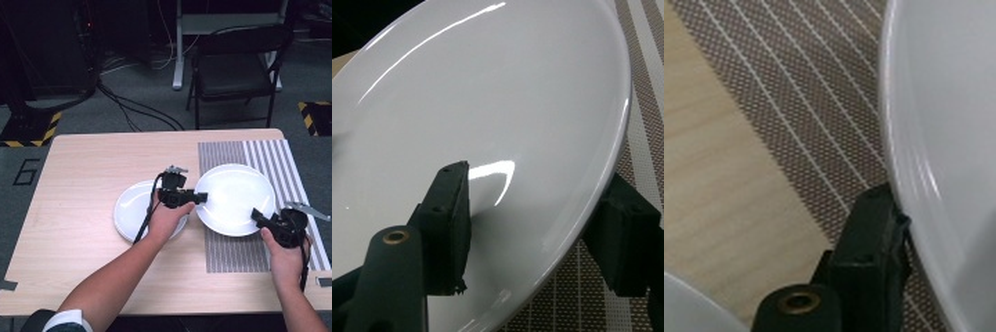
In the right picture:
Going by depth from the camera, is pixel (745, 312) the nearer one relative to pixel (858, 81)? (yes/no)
yes

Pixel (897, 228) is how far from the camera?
8.6 cm

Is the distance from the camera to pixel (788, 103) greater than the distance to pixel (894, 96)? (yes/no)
yes

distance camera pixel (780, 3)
24.3 cm

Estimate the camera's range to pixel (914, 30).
10.4 cm

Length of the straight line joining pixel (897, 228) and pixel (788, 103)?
13.3 cm

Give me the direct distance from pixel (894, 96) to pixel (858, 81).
13.4 cm

